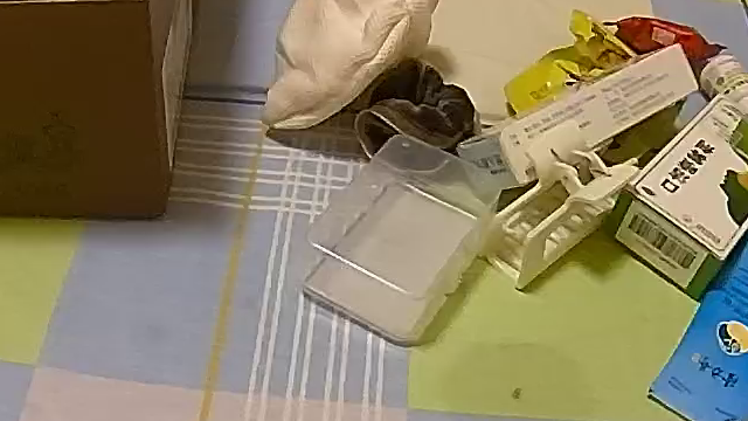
If the photo were rotated 180 degrees, which side of the white clip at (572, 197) would the blue tube be on, right or left? Answer: Left.
In top-left-origin pixel coordinates, would checking whether the y of the white clip exceeds the y of the blue tube return true? Answer: No.
Sweeping your eyes right to left across the picture, which one do you see second, the blue tube or the white clip? Answer: The white clip.
